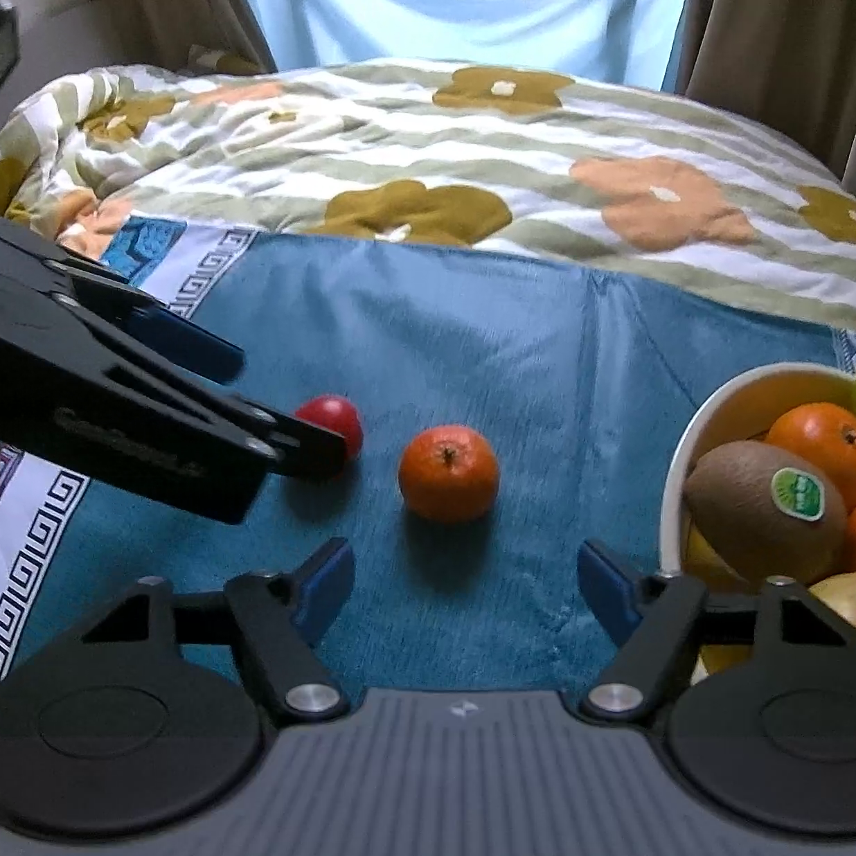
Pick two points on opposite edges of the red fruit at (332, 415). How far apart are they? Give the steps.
Actual span ≈ 2.7 cm
Edges: (311, 399), (362, 440)
Span in pixels = √((362 − 311)² + (440 − 399)²) = 65 px
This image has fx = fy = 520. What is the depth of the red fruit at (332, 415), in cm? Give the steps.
Distance = focal length × actual span ÷ span in pixels = 520 × 2.7 ÷ 65 = 21.6 cm
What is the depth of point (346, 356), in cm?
25.2
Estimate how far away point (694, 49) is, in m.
0.956
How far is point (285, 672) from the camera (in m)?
0.062
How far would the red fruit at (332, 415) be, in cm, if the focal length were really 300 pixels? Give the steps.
Distance = focal length × actual span ÷ span in pixels = 300 × 2.7 ÷ 65 = 12.5 cm
